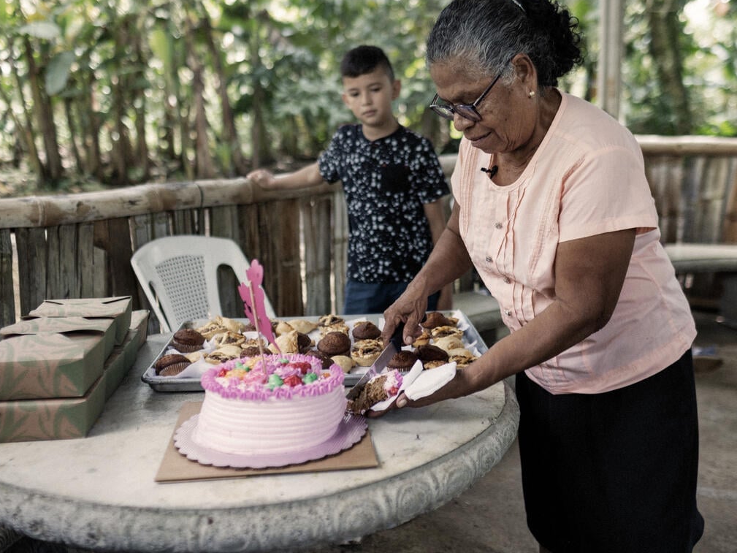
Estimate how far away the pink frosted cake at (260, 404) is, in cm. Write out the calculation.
Endpoints: (202, 403), (347, 403)
Physical span: about 25.9 cm
Apparent span = 347 - 202 = 145 px
Focal length: about 700 px
Distance from the camera = focal length * physical span / apparent span = 700 * 25.9 / 145 = 125.0 cm
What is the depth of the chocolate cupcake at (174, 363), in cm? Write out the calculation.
Endpoints: (153, 365), (190, 363)
Physical span: about 8.7 cm
Apparent span = sqrt((190 - 153)^2 + (365 - 363)^2) = 37 px
Distance from the camera = focal length * physical span / apparent span = 700 * 8.7 / 37 = 164.6 cm
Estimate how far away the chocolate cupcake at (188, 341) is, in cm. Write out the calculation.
Endpoints: (171, 340), (205, 340)
Physical span: about 8.7 cm
Apparent span = 205 - 171 = 34 px
Distance from the camera = focal length * physical span / apparent span = 700 * 8.7 / 34 = 179.1 cm
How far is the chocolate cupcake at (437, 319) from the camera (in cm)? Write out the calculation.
Endpoints: (420, 324), (457, 319)
Physical span: about 10.6 cm
Apparent span = sqrt((457 - 420)^2 + (324 - 319)^2) = 37 px
Distance from the camera = focal length * physical span / apparent span = 700 * 10.6 / 37 = 200.5 cm
